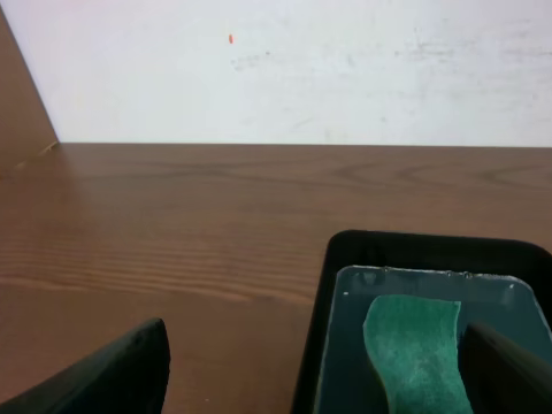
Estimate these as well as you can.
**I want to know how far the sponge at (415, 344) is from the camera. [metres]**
I'd say 0.241 metres.

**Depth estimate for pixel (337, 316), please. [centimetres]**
It's about 30.3 centimetres away.

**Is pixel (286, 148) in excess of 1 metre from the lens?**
No.

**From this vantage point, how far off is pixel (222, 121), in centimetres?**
That's 62.5 centimetres.

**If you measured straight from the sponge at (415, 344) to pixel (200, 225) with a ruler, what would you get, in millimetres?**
283 millimetres or so.

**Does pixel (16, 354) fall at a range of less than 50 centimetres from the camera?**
Yes.

